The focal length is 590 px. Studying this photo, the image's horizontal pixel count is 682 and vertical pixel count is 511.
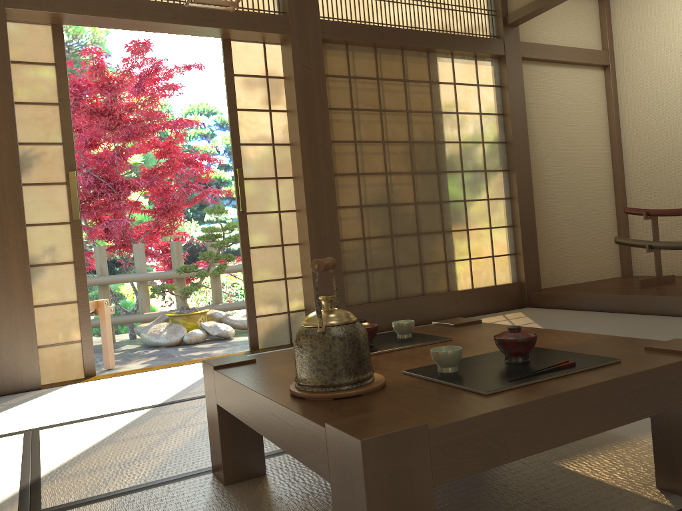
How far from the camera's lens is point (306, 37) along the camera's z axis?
14.1 ft

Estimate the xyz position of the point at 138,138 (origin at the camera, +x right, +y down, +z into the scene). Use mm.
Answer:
(-2419, -1399, 7070)

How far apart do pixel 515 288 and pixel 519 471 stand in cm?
375

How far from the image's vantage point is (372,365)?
61.1 inches

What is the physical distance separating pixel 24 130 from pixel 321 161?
75.8 inches

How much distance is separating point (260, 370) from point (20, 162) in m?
2.78

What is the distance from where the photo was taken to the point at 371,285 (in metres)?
4.59

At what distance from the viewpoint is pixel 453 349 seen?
4.61 ft

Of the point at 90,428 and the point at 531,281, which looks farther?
the point at 531,281

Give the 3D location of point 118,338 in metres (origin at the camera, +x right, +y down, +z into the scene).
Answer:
(-2.78, 1.04, 7.40)

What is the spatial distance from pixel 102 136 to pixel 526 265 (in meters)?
4.94

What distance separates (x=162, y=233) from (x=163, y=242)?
0.29 metres

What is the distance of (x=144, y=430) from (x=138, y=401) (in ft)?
1.86

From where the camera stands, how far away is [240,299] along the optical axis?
34.5 ft

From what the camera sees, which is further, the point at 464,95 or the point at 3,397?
the point at 464,95

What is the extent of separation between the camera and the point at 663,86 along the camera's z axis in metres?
5.42

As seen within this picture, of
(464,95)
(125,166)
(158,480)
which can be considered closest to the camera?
(158,480)

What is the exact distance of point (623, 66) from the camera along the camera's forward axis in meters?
5.76

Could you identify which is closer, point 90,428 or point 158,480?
point 158,480

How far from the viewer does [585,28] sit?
576 cm

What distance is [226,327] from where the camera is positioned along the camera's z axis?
564 centimetres

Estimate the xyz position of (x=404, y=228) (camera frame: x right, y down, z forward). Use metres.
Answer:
(0.51, -0.22, 4.74)

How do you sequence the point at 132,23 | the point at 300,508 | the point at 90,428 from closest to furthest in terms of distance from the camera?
the point at 300,508 < the point at 90,428 < the point at 132,23
